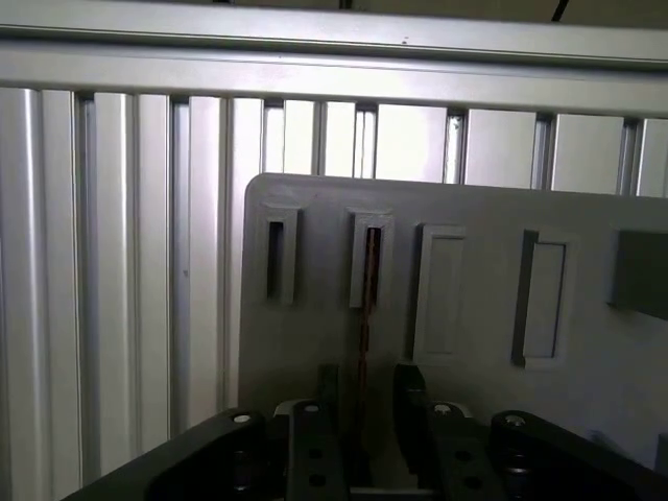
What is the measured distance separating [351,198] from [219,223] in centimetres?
5.8

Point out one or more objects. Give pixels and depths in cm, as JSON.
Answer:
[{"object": "ram", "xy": [371, 292], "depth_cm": 16.9}, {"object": "tray", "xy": [470, 210], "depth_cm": 17.2}]

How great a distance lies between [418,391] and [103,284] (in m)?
0.139

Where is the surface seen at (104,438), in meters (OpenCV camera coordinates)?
(-0.104, 0.083, 0.185)

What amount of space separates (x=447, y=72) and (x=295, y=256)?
10.2cm

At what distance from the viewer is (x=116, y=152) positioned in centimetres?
17.4

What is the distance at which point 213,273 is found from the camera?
0.590 feet

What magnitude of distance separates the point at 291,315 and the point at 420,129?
0.316 ft

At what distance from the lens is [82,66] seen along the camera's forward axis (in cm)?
17.1

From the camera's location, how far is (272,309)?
0.174 meters

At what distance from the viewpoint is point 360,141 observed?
0.178 m

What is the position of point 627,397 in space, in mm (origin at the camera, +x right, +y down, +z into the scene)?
(132, 64, 184)

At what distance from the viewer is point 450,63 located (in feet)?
0.580

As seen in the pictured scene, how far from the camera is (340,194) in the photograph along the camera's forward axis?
16.9 centimetres

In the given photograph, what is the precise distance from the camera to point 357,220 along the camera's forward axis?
0.520 feet
